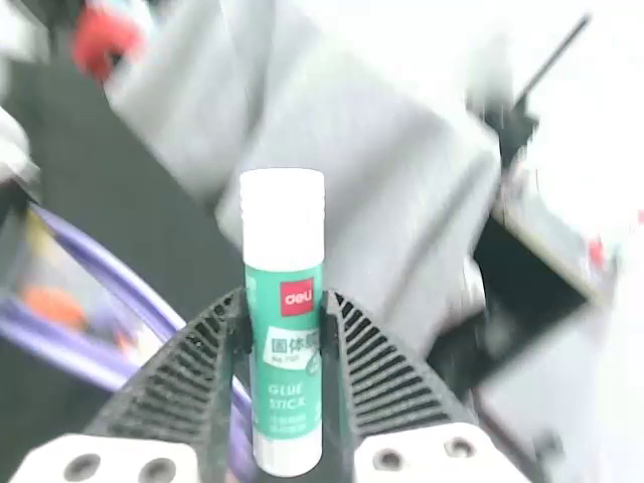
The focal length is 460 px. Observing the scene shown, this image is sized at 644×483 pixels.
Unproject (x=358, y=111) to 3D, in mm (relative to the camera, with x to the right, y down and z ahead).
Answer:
(50, -147, 542)

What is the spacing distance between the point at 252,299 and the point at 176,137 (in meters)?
0.559

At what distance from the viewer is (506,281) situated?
1432 mm

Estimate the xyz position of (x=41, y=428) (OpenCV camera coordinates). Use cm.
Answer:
(-17.3, 12.1, 28.7)

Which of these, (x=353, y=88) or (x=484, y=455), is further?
(x=353, y=88)

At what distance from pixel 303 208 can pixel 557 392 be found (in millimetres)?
1624

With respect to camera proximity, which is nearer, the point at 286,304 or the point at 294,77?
the point at 286,304

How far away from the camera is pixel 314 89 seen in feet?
1.810

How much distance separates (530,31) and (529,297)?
962 mm

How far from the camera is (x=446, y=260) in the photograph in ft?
1.932

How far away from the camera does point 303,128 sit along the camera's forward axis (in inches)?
22.31

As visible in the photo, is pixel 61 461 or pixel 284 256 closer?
pixel 61 461

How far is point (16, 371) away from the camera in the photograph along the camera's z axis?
0.302 m

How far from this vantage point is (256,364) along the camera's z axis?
0.133 m

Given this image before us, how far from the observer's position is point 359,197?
0.573m

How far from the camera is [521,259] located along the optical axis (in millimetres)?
1389

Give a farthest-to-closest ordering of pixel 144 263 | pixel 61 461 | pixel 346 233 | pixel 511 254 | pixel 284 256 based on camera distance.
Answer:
pixel 511 254, pixel 346 233, pixel 144 263, pixel 284 256, pixel 61 461

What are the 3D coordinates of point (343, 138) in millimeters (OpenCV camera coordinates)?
(33, -118, 555)

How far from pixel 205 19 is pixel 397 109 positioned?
0.266m

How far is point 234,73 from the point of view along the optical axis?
0.590 m

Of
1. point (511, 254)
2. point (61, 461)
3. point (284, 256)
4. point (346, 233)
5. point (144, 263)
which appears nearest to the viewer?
point (61, 461)

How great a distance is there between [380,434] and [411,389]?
0.013 meters

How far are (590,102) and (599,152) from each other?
18.8 centimetres
